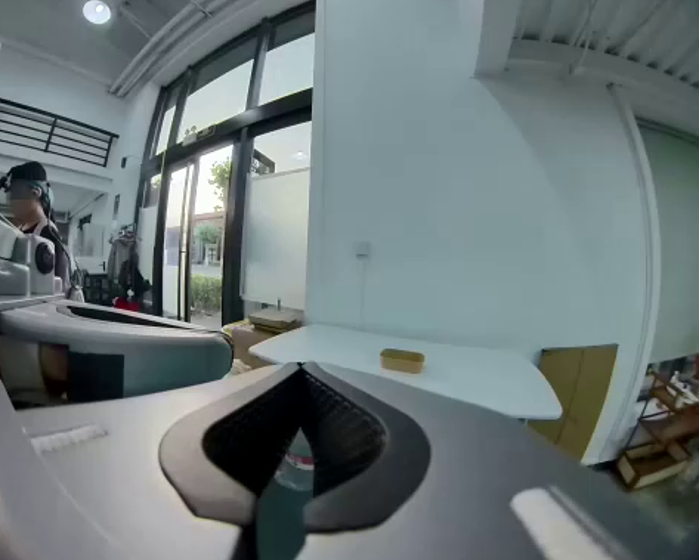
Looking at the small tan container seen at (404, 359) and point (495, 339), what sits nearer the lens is the small tan container seen at (404, 359).
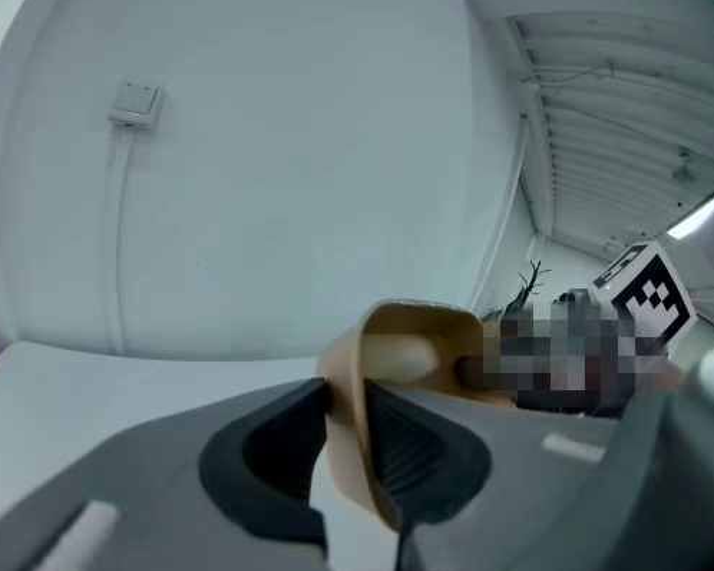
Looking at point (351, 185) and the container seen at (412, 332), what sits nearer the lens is the container seen at (412, 332).
